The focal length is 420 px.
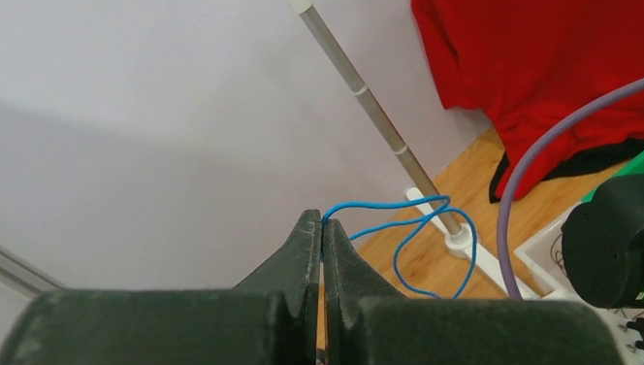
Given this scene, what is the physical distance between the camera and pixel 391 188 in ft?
2.894

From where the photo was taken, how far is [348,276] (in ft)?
0.295

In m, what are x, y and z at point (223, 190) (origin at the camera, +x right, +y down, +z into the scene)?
(-0.173, 0.014, 0.740)

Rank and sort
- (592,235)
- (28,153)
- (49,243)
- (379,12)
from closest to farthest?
1. (592,235)
2. (28,153)
3. (49,243)
4. (379,12)

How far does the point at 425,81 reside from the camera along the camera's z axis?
2.688 feet

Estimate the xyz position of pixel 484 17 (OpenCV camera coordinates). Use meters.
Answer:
(0.280, -0.284, 0.709)

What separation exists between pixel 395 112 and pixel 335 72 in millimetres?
154

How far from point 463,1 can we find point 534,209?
377 mm

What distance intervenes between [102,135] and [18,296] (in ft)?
0.951

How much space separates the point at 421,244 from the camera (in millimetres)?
813

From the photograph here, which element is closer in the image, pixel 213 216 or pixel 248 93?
pixel 248 93

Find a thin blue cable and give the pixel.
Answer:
(426, 218)

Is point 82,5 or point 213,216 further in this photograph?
point 213,216

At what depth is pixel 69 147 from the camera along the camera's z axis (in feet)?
2.030

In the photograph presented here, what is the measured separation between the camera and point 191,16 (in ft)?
2.031

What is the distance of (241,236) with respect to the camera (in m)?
0.786

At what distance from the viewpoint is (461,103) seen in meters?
0.834

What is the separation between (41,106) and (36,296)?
11.92 inches
